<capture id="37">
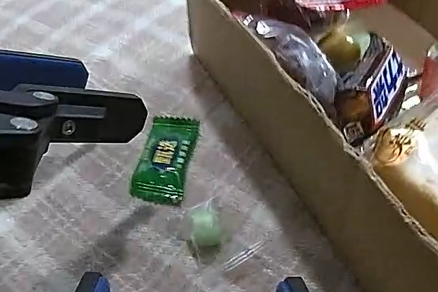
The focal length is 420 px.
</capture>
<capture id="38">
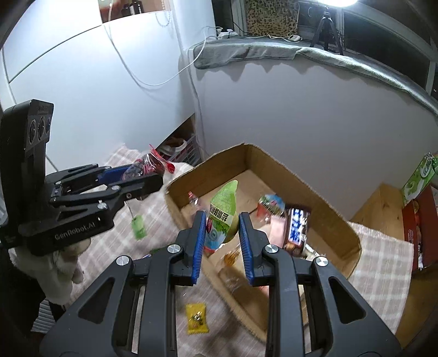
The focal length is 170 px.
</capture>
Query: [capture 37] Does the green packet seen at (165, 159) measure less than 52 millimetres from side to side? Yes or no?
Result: yes
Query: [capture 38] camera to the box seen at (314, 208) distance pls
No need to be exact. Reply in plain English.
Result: The z-distance from the camera to the box seen at (314, 208) is 212 millimetres.
